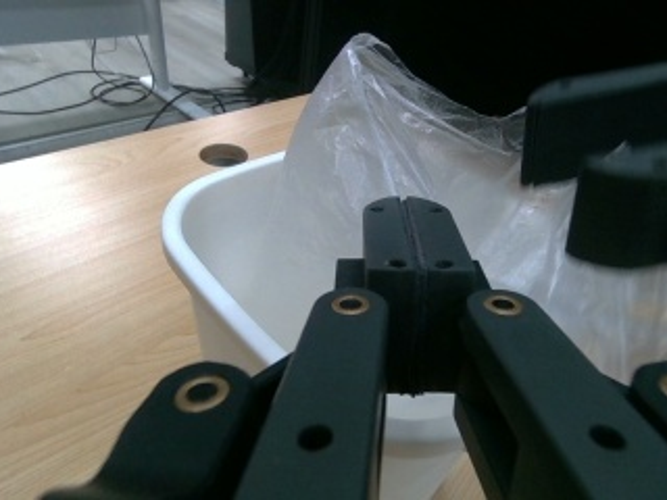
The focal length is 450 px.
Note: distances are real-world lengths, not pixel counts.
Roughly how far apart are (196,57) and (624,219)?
255.9 centimetres

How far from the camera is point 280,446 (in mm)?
51

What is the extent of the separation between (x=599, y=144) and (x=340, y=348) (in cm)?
10.1

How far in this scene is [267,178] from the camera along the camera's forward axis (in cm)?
18.3

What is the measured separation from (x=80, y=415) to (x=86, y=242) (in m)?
0.151

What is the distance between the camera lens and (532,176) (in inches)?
4.86

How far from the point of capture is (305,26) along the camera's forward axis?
1.518 m

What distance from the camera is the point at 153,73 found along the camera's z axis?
1.943 metres

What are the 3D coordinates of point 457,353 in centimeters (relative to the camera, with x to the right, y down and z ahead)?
(2.4, 2.0, 8.7)

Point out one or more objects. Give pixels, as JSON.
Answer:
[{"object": "clear plastic bag", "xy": [403, 136]}]

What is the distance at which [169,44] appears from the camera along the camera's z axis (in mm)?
2417

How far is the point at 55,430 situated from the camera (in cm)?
25.1

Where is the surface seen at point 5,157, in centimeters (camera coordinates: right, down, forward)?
(-103.2, -29.4, 152.3)

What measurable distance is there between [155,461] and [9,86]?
2.310 m

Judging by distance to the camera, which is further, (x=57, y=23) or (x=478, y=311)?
(x=57, y=23)

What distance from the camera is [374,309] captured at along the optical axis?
7.5 centimetres

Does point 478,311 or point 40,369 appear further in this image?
point 40,369

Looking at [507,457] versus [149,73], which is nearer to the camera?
[507,457]
